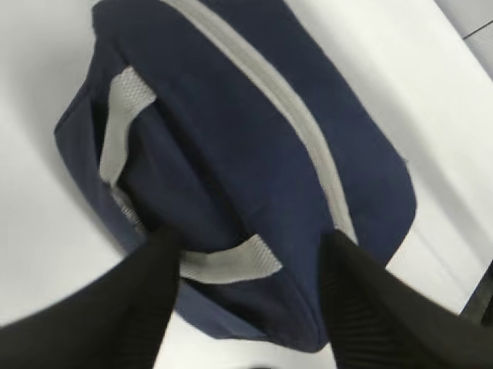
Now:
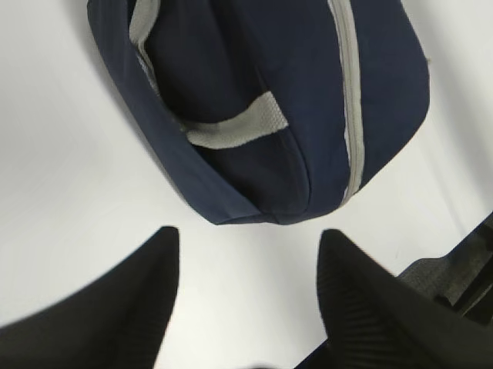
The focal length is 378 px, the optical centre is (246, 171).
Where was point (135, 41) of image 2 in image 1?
[108, 181]
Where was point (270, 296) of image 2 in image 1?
out of view
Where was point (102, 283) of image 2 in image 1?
on the gripper
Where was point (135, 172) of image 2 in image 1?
hidden
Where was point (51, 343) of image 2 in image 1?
on the gripper
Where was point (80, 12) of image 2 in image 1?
[47, 142]
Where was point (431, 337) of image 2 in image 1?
on the gripper
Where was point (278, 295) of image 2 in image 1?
out of view
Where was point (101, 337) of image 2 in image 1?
on the gripper
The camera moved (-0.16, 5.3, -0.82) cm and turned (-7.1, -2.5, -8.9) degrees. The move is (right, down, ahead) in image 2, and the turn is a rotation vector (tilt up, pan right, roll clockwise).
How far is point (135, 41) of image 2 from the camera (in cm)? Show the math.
In image 1: (108, 181)
Lens distortion: small
Corrected for the turn = (108, 181) rotated by (7.1, 2.5, 8.9) degrees = (129, 114)
Shift in y = 114 - 41 = 73 px
Pixels from centre = 114 - 171 = -57 px
Depth = (focal length · move down - pixels from centre · move ahead) / shift = (378 · 5.3 - (-57) · (-0.82)) / 73 = (2003.4 - 46.74) / 73 = 1956.66 / 73 = 26.8 cm
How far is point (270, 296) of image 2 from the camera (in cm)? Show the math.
In image 1: out of view, so can't triangulate
Estimated depth ≈ 41.2 cm
